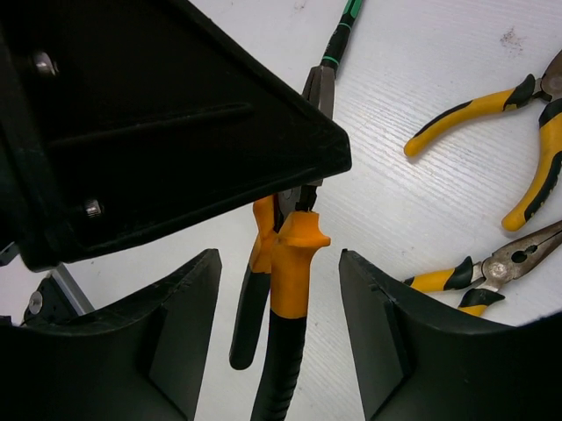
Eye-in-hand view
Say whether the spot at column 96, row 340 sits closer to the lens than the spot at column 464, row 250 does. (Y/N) Y
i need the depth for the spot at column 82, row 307 16.4 in
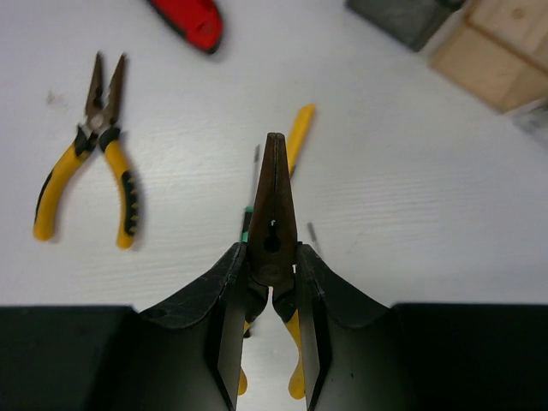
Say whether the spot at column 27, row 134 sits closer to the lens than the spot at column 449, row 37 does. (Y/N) N
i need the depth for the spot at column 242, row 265 4.7 in
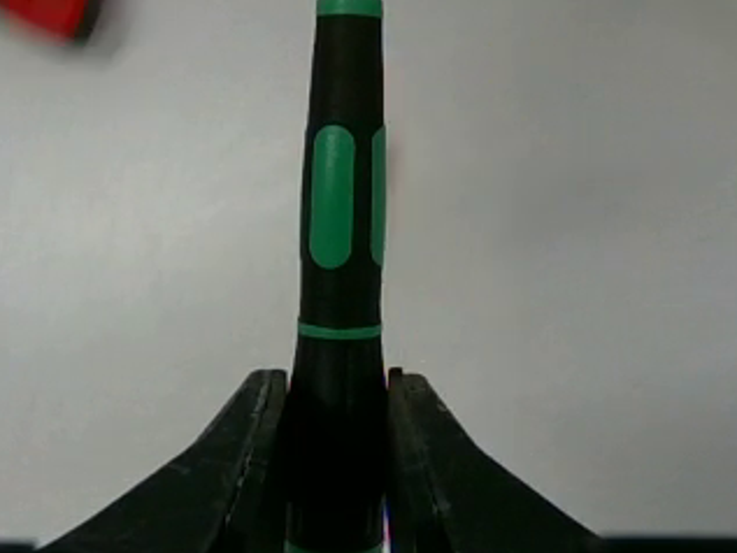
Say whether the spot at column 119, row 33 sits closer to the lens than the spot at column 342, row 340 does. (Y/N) N
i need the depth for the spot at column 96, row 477 10.0 in
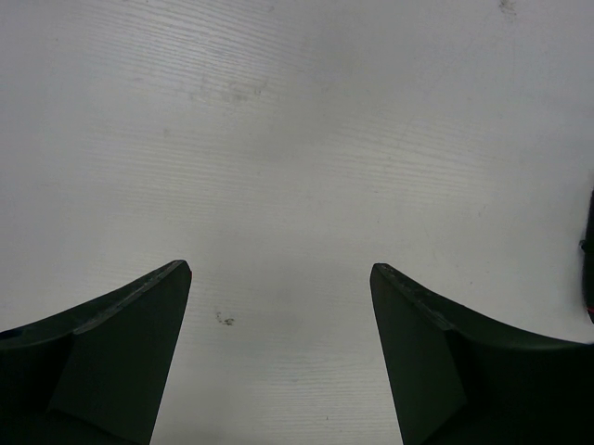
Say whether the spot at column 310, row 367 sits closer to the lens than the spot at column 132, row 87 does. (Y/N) N
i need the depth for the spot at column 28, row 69 9.8 in
